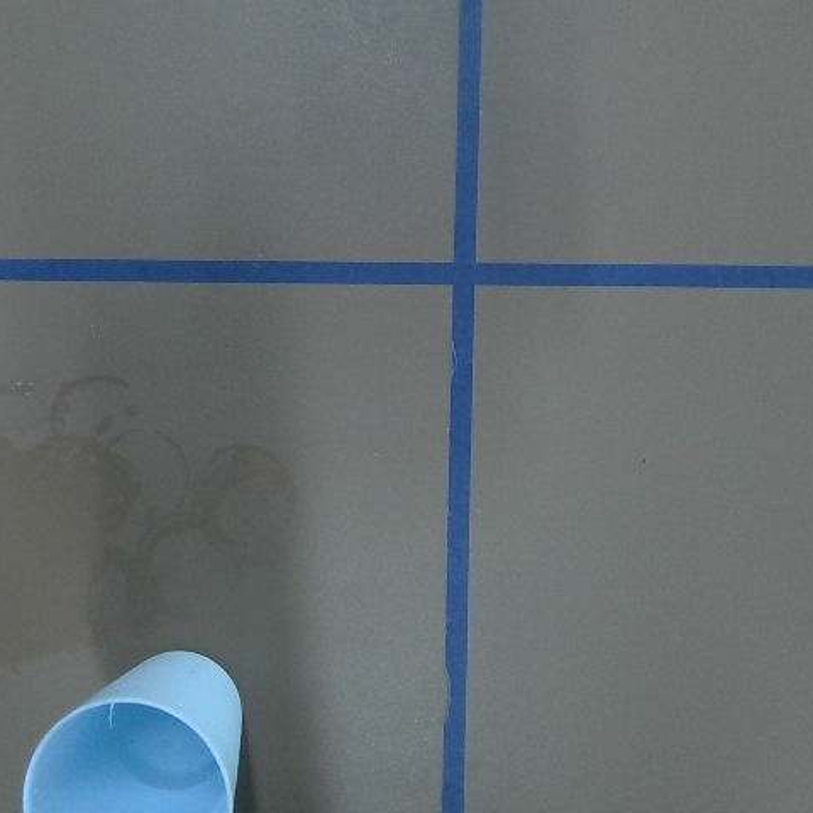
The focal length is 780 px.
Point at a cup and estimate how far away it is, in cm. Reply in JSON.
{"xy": [153, 744], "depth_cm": 35.2}
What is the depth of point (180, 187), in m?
0.35
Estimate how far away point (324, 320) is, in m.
0.35
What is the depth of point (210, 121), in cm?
35.3
